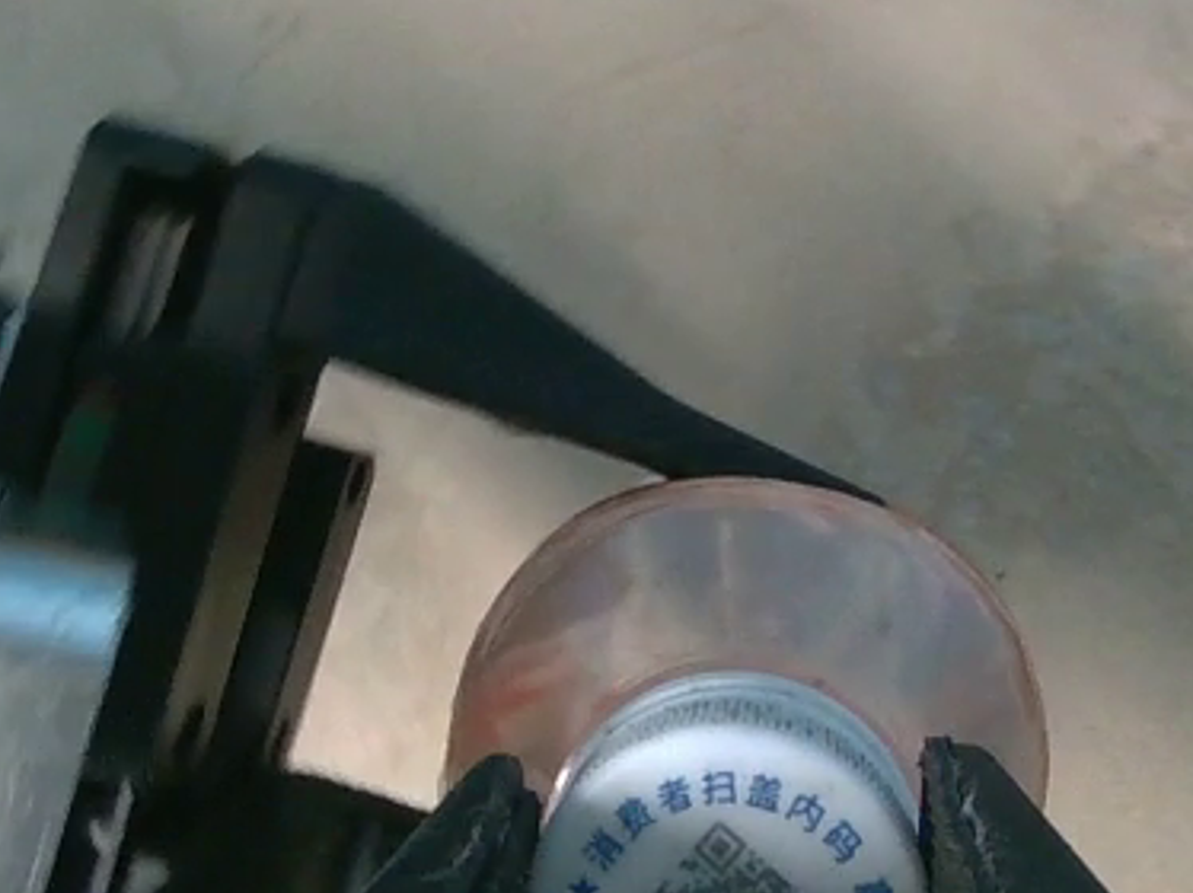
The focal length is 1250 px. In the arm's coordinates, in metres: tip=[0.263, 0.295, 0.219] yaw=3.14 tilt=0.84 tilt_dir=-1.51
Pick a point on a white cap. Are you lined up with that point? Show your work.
White cap: at (732, 885)
Going straight down, the gripper lands at: (811, 838)
Error right in the image ≈ 0.001 m
Error up in the image ≈ -0.004 m
Image right, in the arm's axes = (cos(yaw), sin(yaw)) = (cos(3.14), sin(3.14)) = (-1.000, 0.002)
Image up, in the arm's axes = (-sin(yaw), cos(yaw)) = (-0.002, -1.000)
Move = error right × image right + error up × image up = 0.001 × (-1.000, 0.002) + (-0.004) × (-0.002, -1.000) = (-0.001, 0.004) m
New position = tip + move = (0.263, 0.295) + (-0.001, 0.004) = (0.262, 0.299) m
Length of the move = √((-0.001)² + 0.004²) = 0.004 m
Lined up (within 0.02 m)? 0.004 < 0.02, so yes
